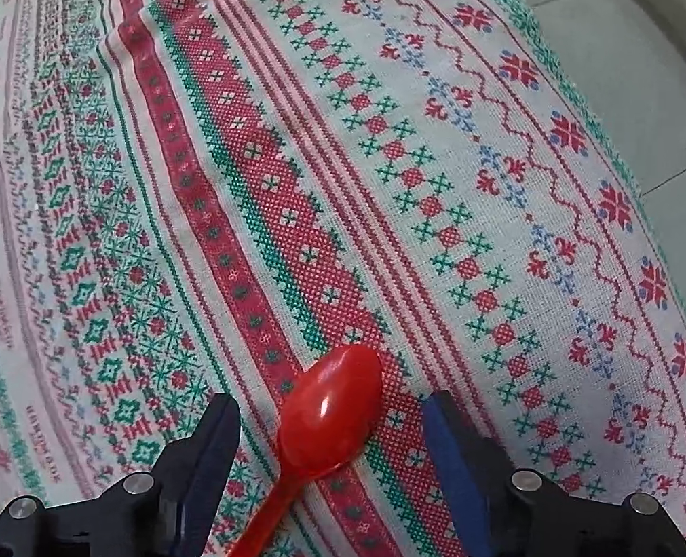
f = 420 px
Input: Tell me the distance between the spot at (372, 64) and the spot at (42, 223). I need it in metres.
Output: 0.171 m
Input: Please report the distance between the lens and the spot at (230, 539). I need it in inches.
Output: 5.2 in
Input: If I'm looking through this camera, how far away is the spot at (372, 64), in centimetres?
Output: 13.9 cm
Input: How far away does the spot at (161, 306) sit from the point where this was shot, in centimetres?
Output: 14.7 cm
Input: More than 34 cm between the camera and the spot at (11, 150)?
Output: no
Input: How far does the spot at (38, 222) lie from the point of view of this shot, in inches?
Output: 6.7 in
